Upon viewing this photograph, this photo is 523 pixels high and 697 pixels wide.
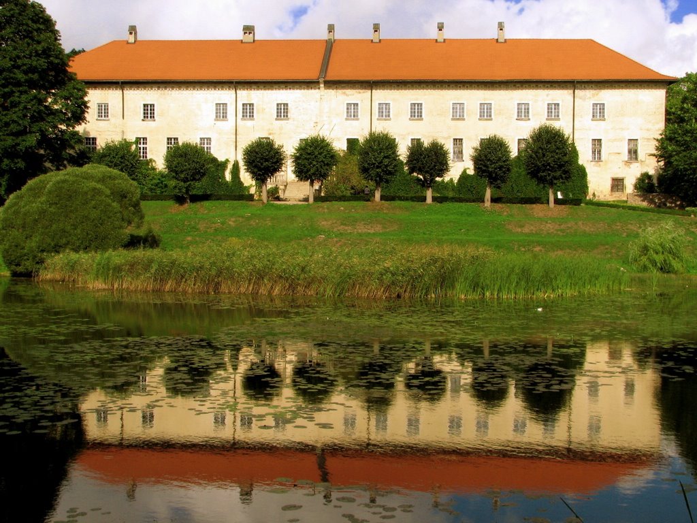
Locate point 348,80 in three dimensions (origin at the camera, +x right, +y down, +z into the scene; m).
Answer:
(-0.02, -10.82, 49.25)

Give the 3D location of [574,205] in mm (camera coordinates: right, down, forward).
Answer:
(11453, -2842, 41625)

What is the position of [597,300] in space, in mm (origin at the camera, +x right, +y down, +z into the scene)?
(6028, 946, 19875)

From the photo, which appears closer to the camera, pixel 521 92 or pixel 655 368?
pixel 655 368

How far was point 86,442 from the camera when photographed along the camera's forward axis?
27.5ft

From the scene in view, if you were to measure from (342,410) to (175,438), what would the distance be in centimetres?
202

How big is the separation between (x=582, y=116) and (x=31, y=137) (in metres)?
31.0

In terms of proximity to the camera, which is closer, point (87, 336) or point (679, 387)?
point (679, 387)

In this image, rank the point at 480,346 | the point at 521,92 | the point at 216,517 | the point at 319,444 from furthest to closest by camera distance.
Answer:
the point at 521,92 > the point at 480,346 > the point at 319,444 > the point at 216,517

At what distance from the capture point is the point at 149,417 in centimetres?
926

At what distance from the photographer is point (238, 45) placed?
5334cm

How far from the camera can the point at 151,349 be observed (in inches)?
520

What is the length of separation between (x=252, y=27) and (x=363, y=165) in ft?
57.2

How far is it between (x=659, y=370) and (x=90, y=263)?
15587 mm

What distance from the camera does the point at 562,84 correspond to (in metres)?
49.1

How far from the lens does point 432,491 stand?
7152 millimetres

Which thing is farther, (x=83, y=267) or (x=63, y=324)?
(x=83, y=267)

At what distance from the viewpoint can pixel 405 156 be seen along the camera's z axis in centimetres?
4434

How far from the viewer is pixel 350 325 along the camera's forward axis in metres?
15.6

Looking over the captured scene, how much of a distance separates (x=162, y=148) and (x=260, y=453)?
4443cm

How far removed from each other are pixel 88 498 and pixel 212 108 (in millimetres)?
45187

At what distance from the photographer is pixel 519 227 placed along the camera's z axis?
3625 cm

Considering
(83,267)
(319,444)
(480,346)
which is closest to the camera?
(319,444)
